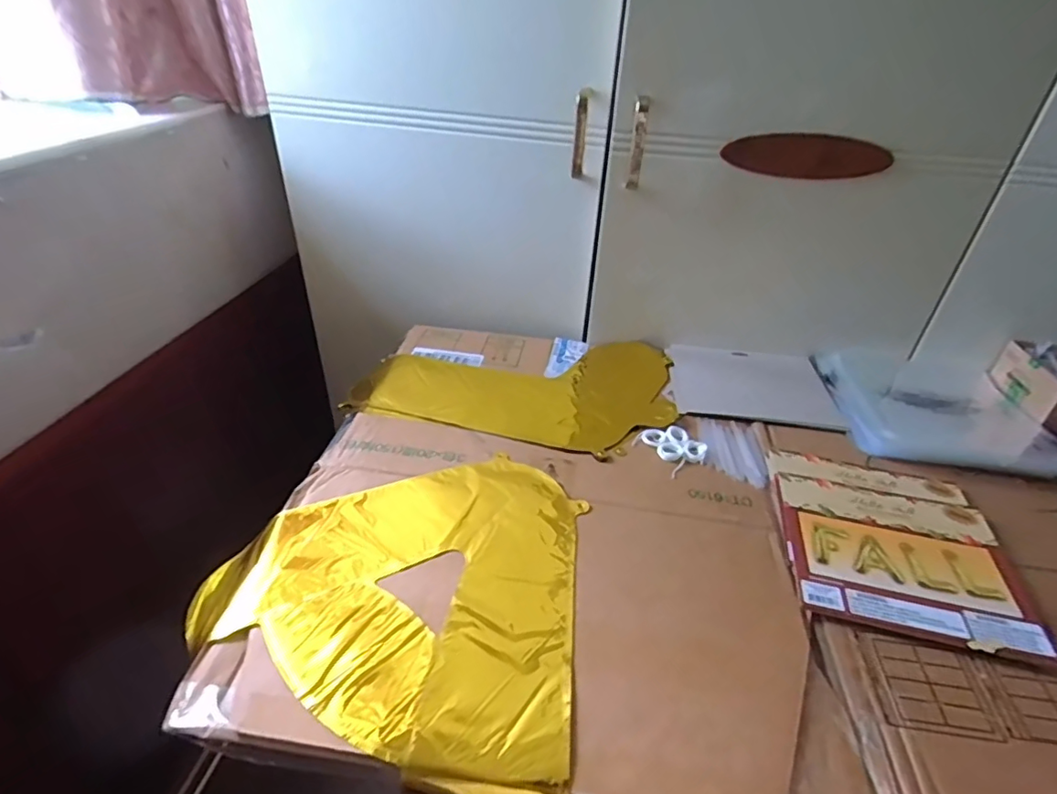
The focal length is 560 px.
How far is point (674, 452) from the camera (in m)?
0.617
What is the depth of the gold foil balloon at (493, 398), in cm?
72.8
